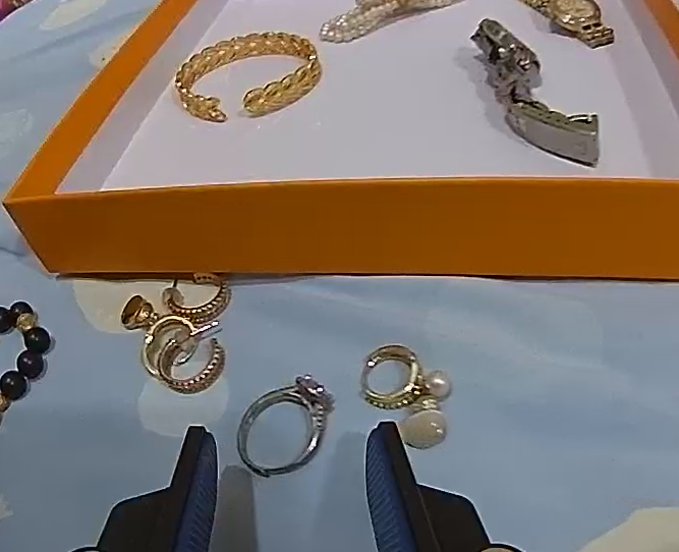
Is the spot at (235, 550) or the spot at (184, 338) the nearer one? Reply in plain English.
Pretty sure it's the spot at (235, 550).

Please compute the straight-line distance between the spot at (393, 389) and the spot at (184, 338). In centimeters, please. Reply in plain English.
5.8 centimeters

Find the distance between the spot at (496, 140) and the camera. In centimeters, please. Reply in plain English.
Approximately 19.5 centimeters.

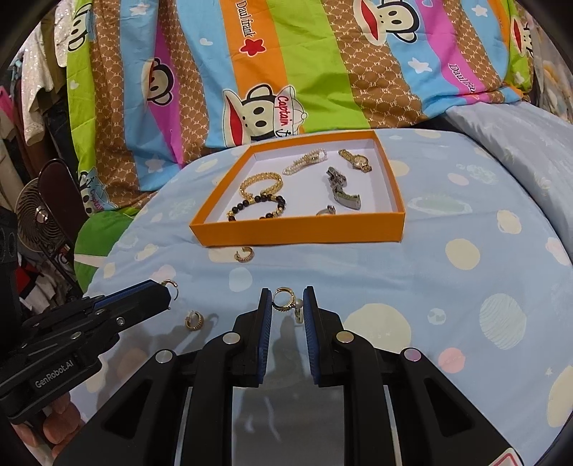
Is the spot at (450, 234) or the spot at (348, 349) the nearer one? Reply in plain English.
Pretty sure it's the spot at (348, 349).

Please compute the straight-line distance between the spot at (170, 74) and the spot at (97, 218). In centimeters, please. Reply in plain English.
50.6 centimeters

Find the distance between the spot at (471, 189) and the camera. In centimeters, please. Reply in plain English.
Approximately 19.1 centimeters.

